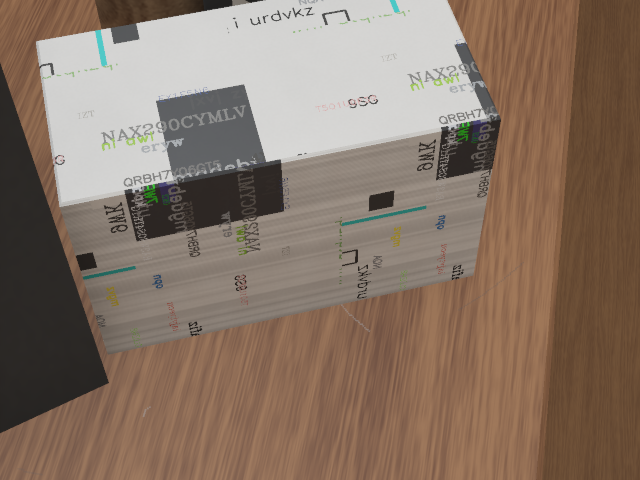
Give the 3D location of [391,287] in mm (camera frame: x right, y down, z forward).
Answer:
(24, 16, 378)

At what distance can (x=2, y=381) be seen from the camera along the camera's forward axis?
0.334 meters

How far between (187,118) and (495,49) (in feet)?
0.561

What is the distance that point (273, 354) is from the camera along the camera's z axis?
1.211 feet

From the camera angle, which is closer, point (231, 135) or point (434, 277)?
point (231, 135)

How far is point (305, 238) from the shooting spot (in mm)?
343

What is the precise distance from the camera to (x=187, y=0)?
41.8 cm

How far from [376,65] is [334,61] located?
1.2 centimetres

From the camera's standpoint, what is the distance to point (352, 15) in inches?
13.54

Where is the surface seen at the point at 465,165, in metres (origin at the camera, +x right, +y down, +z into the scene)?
(0.043, -0.022, 0.334)

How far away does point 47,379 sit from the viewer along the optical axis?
0.345 meters

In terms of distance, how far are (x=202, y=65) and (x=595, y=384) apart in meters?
0.989

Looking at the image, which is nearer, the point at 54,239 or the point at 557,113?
the point at 54,239

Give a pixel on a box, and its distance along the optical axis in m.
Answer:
(266,160), 0.311 m

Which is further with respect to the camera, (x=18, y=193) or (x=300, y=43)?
(x=300, y=43)

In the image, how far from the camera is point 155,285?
0.344m

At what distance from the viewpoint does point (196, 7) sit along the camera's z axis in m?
0.424

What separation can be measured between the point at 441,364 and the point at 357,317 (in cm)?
3.2
